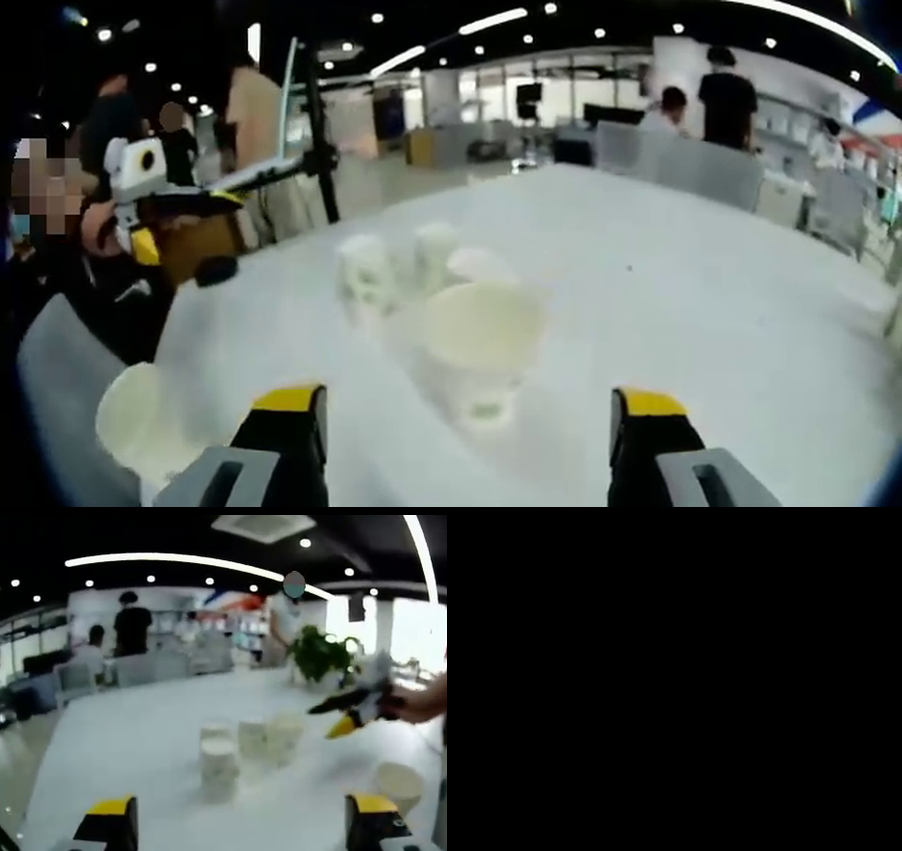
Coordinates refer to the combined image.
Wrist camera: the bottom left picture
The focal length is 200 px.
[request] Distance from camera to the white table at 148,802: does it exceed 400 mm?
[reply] no
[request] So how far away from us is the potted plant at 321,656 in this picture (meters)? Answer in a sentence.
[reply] The estimated depth of the potted plant at 321,656 from the camera is 0.786 m.
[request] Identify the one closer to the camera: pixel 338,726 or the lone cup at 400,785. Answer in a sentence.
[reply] Measured from the camera, the closer of pixel 338,726 and the lone cup at 400,785 is the lone cup at 400,785.
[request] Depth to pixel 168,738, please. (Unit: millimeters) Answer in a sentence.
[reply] Relative to the camera, pixel 168,738 sits at a depth of 481 mm.
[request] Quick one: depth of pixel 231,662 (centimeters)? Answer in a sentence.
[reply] Seen from the camera, pixel 231,662 lies at a depth of 263.6 cm.
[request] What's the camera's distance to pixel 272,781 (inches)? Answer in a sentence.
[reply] Along the camera's viewing axis, pixel 272,781 is 12.3 in out.
